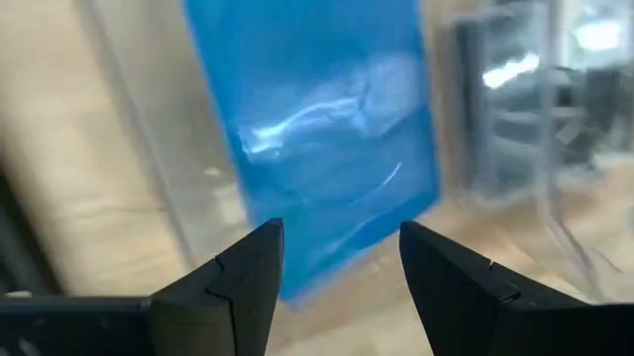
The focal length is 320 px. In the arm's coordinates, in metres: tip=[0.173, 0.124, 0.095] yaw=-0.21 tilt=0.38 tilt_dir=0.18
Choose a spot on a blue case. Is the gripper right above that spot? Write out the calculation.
Blue case: at (327, 148)
Going straight down, the gripper lands at: (282, 182)
Offset right in the picture ≈ 0.027 m
Offset up in the picture ≈ 0.020 m
Picture right, in the arm's axes = (cos(yaw), sin(yaw)) = (cos(-0.21), sin(-0.21)) = (0.978, -0.208)
Picture up, in the arm's axes = (-sin(yaw), cos(yaw)) = (0.208, 0.978)
Move = offset right × picture right + offset up × picture up = 0.027 × (0.978, -0.208) + 0.020 × (0.208, 0.978) = (0.031, 0.014) m
New position = tip + move = (0.173, 0.124) + (0.031, 0.014) = (0.204, 0.138) m
Length of the move = √(0.031² + 0.014²) = 0.034 m
Lined up (within 0.02 m)? 0.034 ≥ 0.02, so no
